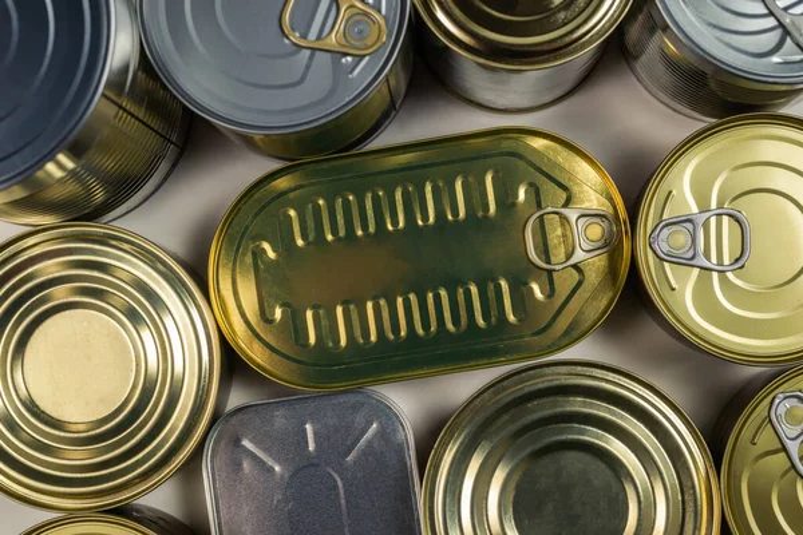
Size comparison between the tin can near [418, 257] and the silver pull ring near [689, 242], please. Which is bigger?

tin can

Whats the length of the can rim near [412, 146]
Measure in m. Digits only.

0.146

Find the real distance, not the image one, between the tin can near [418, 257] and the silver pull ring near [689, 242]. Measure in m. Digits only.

0.092

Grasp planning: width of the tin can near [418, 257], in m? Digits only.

0.079

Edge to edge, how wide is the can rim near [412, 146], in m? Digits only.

0.080

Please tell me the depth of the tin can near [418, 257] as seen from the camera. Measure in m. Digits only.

0.394

